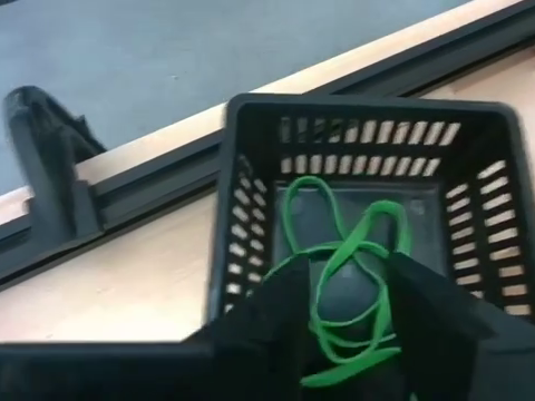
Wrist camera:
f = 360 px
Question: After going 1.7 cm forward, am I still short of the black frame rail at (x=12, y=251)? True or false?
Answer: true

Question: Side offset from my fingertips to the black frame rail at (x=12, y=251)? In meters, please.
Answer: left: 0.137 m

